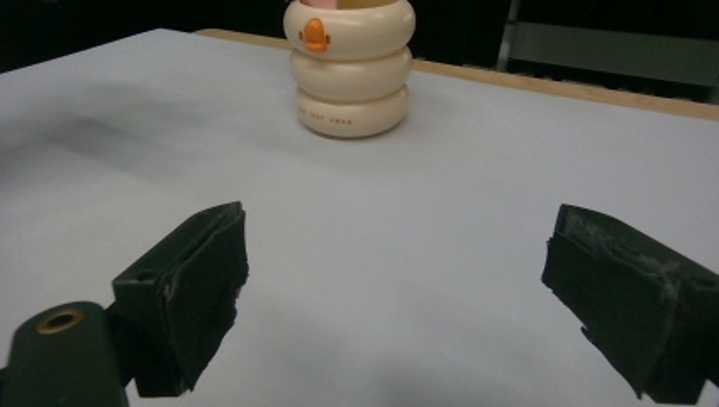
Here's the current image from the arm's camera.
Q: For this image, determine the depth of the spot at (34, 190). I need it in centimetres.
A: 26.3 centimetres
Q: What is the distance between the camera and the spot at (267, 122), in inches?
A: 13.3 inches
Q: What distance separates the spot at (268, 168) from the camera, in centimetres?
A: 28.0 centimetres
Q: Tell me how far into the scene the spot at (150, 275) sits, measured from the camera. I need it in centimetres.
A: 6.1 centimetres
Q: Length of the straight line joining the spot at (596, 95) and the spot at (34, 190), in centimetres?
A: 53.2 centimetres
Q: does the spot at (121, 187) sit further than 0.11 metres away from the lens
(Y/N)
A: Y
